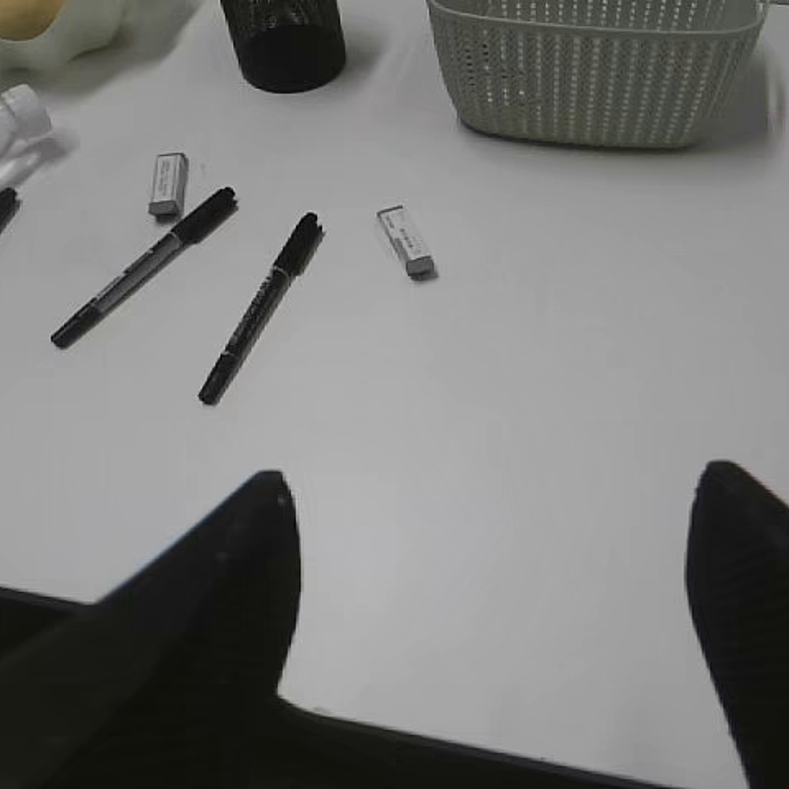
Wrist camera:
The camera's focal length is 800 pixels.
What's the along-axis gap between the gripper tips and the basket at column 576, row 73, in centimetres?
It's 40.8 cm.
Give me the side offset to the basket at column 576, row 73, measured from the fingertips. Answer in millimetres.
Just about 55 mm right.
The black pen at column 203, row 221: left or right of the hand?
Confirmed: left.
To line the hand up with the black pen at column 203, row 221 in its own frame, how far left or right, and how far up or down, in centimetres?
The gripper should go 16.7 cm left and 4.8 cm down.
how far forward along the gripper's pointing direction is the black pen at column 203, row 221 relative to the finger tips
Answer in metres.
0.378 m ahead.
